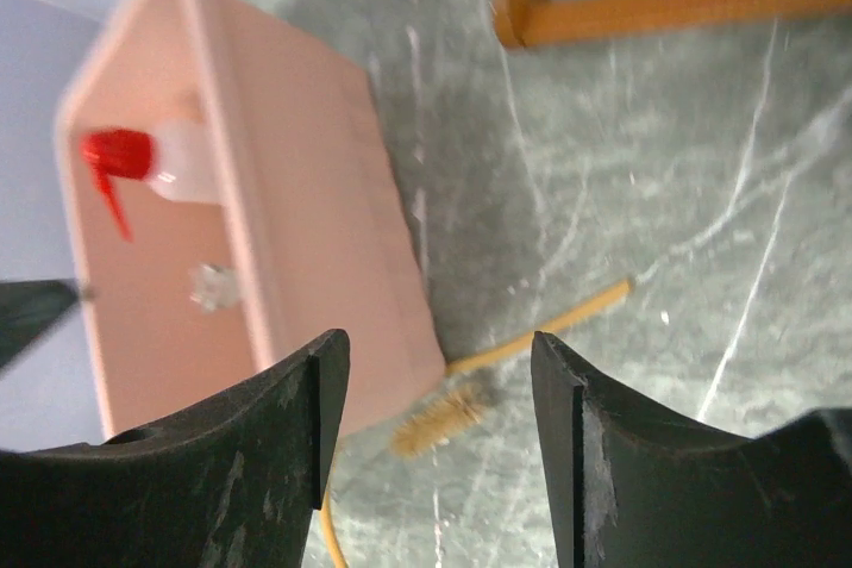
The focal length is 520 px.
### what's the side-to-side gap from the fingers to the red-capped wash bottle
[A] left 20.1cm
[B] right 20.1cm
A

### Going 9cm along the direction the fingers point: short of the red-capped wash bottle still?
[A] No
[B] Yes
B

